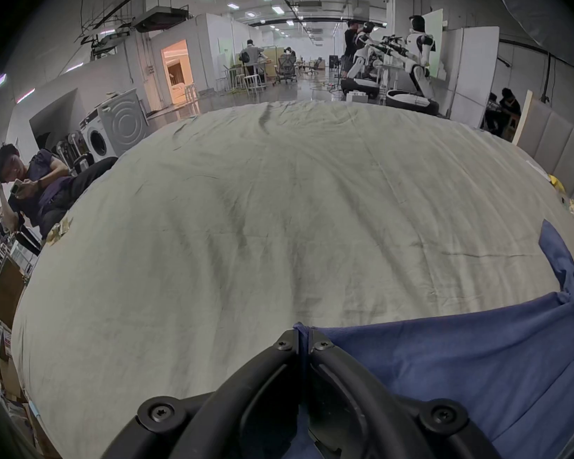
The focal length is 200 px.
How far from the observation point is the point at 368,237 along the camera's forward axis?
198mm

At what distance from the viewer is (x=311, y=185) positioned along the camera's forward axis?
0.270m

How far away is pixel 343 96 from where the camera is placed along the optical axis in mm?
2895

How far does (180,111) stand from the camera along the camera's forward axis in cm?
401.1

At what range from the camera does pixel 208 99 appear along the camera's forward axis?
437.7cm

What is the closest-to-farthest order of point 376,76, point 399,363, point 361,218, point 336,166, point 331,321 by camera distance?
1. point 399,363
2. point 331,321
3. point 361,218
4. point 336,166
5. point 376,76

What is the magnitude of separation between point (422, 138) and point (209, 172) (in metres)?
0.510

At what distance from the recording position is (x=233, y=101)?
3644 millimetres

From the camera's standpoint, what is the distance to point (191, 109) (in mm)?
3901

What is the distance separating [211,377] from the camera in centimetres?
12.0

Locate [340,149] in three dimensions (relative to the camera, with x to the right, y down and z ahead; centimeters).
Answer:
(9.8, -15.1, 34.7)

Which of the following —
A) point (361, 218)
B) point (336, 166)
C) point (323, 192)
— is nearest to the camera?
point (361, 218)

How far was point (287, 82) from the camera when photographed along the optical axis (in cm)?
476.8

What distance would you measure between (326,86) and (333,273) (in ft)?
16.739

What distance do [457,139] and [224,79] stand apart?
6.546 meters

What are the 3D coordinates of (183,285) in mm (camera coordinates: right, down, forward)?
(-106, 55, 181)

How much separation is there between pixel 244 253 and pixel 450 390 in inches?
8.75

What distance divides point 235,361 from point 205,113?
94.8 cm

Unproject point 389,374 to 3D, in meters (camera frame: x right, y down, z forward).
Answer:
(0.071, 0.102, 0.103)

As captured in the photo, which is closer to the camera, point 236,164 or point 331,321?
point 331,321

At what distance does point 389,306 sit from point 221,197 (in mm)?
247

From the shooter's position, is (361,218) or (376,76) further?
(376,76)

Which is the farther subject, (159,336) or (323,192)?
(323,192)
